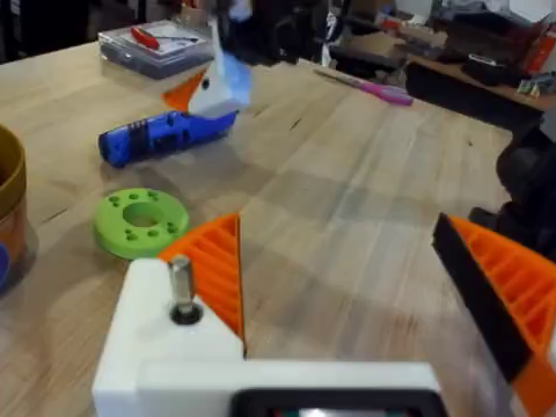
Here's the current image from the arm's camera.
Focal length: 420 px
**Looking at this photo, what's the depth of pixel x=285, y=203? Round it.**
0.50 m

**How far off is pixel x=50, y=170 from whoever took this picture? Round it.**
0.43 m

**From the camera, how far is pixel x=543, y=272? Round it.**
0.14 m

**Give the depth of pixel x=452, y=139 relative to the camera. Round it.**
0.79 m

**What depth would a depth sensor at the camera report for pixel x=139, y=145? Round it.**
0.48 m

**Pixel x=443, y=299 — depth? Round it.**
0.43 m

**Kindly provide the distance between pixel x=139, y=145 and pixel x=451, y=73. Round it.**
1.73 m

